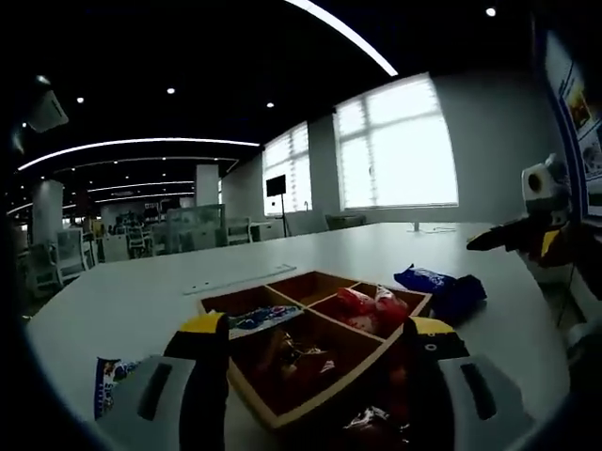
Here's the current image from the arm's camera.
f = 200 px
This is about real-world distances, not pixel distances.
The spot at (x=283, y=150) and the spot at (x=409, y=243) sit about 3.88 meters from each other.
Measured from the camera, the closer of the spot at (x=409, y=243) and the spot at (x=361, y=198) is the spot at (x=409, y=243).
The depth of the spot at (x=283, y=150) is 4.05 meters.
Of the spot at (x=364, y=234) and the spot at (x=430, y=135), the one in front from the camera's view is the spot at (x=364, y=234).
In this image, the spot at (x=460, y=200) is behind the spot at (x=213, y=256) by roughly 1.04 meters.
